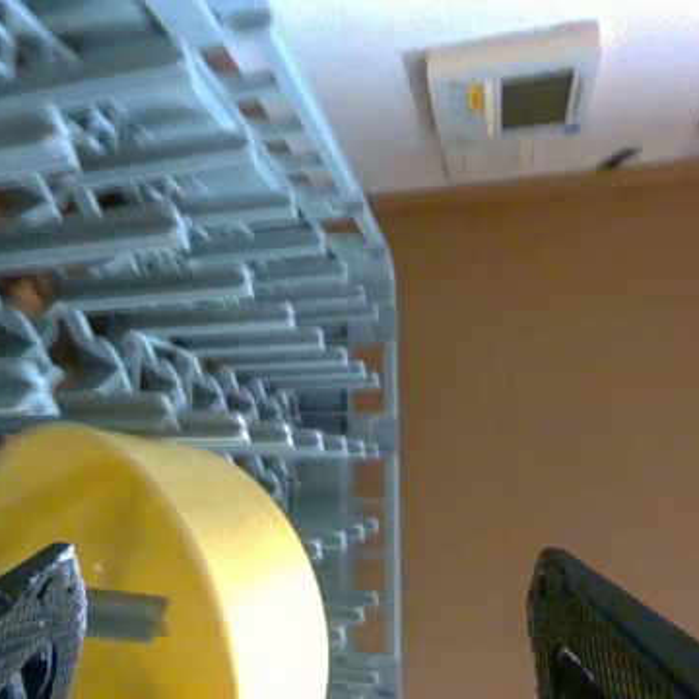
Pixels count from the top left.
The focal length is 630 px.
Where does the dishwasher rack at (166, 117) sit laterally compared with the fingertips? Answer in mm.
left: 62 mm

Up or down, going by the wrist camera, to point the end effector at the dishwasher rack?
up

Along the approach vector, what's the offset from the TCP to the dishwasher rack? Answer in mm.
approx. 238 mm

